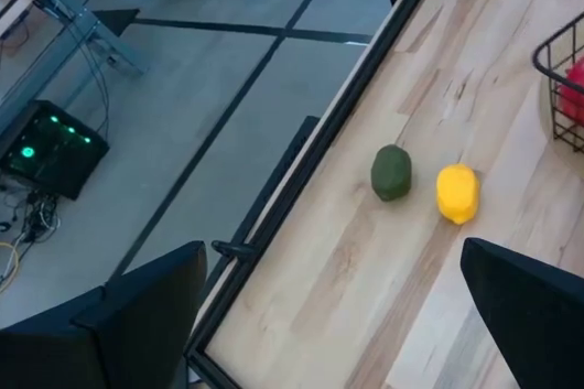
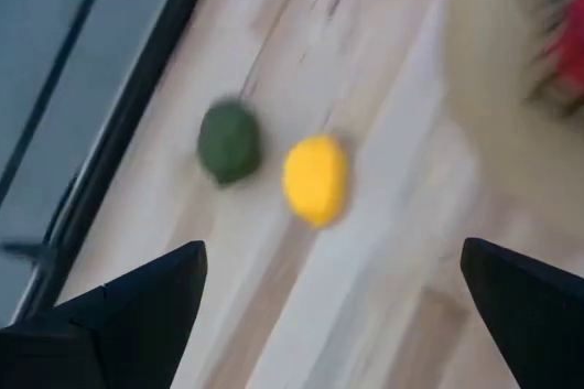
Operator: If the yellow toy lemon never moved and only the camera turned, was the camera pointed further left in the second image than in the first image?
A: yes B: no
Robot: B
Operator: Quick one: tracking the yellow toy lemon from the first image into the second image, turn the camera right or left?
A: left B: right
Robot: A
